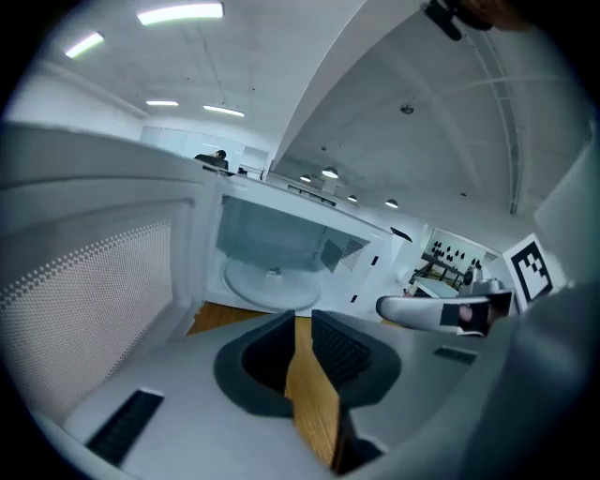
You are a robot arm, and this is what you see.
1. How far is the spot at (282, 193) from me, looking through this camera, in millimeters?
196 mm or so.
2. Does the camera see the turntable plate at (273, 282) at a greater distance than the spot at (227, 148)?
no
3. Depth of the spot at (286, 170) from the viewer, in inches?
Depth: 212 in.
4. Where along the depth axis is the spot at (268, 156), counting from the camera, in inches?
Close to 164 in.
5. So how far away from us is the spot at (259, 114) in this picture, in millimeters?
It's about 2909 mm away.
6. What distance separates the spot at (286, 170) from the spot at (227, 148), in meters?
That's roughly 2.46 m.
